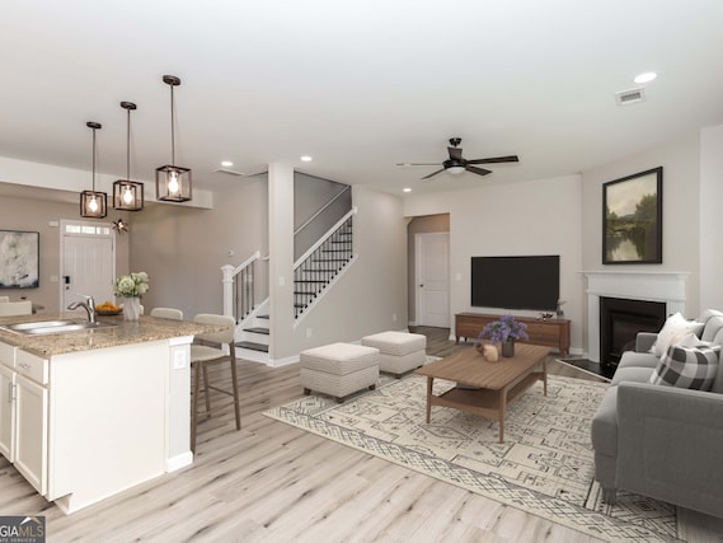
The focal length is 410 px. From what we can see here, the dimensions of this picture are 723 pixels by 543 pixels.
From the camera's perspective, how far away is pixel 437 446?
10.1ft

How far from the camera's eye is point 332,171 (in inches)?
240

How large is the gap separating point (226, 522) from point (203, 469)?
0.65 metres

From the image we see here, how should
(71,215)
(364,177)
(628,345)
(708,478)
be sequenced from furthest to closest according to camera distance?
(71,215), (364,177), (628,345), (708,478)

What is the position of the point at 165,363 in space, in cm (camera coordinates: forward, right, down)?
(272, -129, 60)

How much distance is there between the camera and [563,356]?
236 inches

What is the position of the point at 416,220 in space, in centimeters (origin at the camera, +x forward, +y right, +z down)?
(925, 125, -116)

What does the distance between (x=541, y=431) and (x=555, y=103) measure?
281 cm

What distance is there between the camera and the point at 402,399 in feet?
13.5

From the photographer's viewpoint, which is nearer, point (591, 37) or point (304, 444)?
point (591, 37)

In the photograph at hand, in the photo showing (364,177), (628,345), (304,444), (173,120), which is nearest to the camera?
(304,444)

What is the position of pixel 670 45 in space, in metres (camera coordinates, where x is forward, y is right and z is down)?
(2.59, 2.00, -1.47)

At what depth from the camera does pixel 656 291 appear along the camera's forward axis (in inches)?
183

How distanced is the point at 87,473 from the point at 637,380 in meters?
3.69

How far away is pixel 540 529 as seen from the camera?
2.10 metres

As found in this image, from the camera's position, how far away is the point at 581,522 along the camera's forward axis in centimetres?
214

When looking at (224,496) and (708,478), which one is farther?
(224,496)

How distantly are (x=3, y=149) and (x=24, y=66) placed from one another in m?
2.70

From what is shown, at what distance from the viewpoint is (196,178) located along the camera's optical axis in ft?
21.6

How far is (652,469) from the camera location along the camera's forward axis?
210 cm

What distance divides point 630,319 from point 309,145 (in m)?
4.54

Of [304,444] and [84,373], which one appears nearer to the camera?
[84,373]

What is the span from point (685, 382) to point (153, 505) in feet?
10.1
